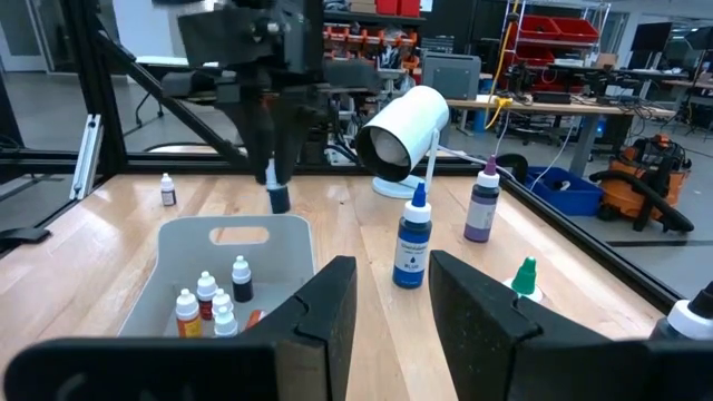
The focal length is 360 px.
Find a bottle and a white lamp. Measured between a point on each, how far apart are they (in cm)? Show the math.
Bottle: pixel (414, 223), depth ≈ 35.3 cm
White lamp: pixel (397, 137), depth ≈ 50.9 cm
Offset across the image ≈ 11.1 cm
Depth offset = 50.9 − 35.3 = 15.6 cm
Straight-line distance = √(offset across the image² + depth offset²) = √(11.1² + 15.6²) = 19.1 cm
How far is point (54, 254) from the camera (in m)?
0.394
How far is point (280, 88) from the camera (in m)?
0.273
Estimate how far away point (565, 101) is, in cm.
233.4
